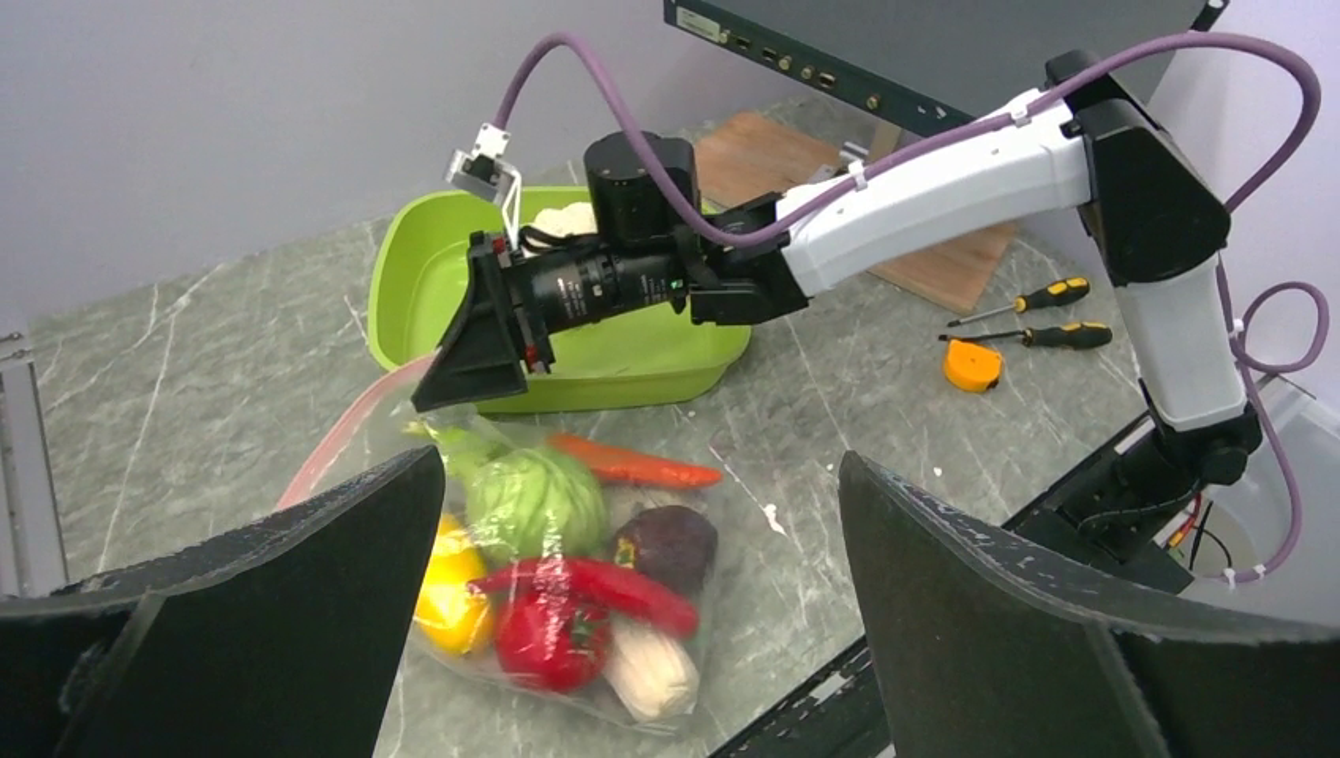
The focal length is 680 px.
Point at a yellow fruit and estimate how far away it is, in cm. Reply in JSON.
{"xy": [454, 615], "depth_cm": 43.6}
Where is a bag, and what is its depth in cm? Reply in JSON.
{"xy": [564, 596], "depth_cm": 44.6}
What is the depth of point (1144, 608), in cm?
6.7
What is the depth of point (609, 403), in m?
0.652
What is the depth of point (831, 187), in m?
0.436
